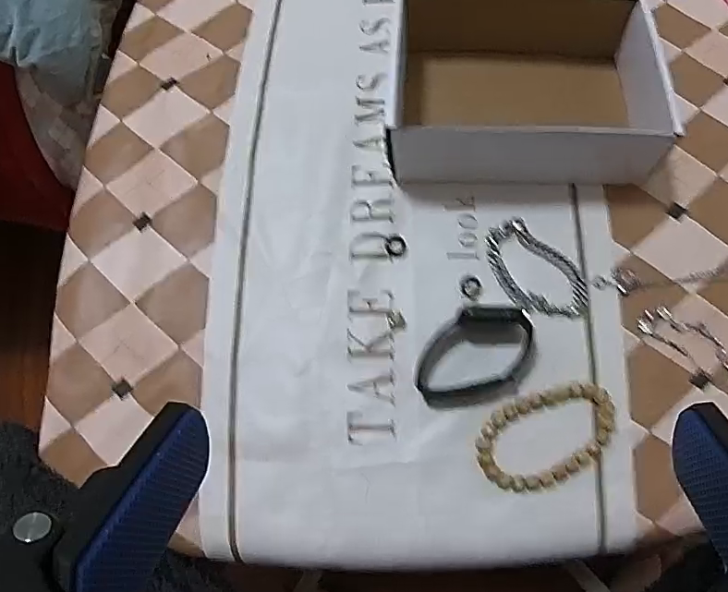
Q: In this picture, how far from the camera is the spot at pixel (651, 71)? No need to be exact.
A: 0.32 m
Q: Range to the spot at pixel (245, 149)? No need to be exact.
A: 0.40 m
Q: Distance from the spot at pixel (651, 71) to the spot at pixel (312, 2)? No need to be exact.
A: 0.28 m
